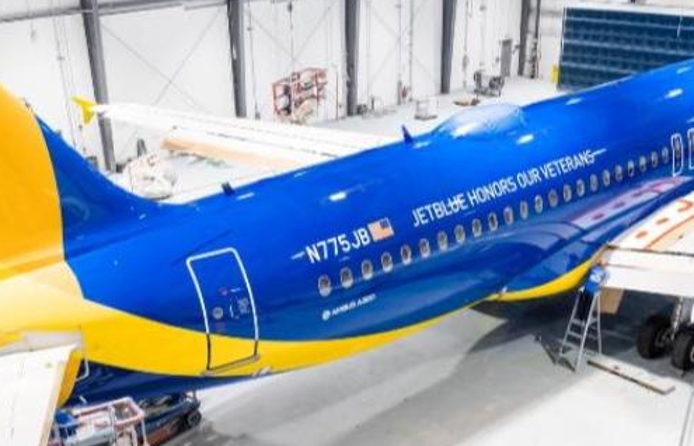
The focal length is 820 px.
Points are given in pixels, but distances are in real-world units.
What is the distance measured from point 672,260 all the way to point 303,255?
6.46m

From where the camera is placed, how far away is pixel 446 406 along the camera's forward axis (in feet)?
42.0

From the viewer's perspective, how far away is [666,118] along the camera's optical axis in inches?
615

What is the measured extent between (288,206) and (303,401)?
391 cm

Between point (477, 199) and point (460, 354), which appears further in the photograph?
point (460, 354)

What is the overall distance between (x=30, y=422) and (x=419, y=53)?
30919 mm

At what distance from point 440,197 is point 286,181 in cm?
228

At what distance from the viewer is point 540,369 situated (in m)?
13.9

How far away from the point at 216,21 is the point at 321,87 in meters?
4.73

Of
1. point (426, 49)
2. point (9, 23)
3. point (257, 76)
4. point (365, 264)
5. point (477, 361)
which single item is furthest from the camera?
point (426, 49)

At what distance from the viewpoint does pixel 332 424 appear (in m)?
12.4

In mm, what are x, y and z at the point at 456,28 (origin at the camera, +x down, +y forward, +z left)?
(-8420, 36852, -4708)

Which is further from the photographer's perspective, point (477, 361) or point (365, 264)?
point (477, 361)

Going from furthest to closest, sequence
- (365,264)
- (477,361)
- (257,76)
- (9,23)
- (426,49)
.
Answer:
1. (426,49)
2. (257,76)
3. (9,23)
4. (477,361)
5. (365,264)

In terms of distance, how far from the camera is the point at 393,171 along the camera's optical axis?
11742 mm

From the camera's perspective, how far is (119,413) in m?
10.4

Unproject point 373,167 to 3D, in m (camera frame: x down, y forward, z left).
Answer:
(-0.77, 11.75, -0.36)

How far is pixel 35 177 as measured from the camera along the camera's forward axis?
27.1 ft

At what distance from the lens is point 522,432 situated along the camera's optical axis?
1208 cm

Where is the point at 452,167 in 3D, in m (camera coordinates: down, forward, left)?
(-0.80, 12.28, -1.53)

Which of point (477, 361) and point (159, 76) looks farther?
point (159, 76)

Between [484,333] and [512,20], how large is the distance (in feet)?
88.1

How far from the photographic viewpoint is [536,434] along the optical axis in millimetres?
12046
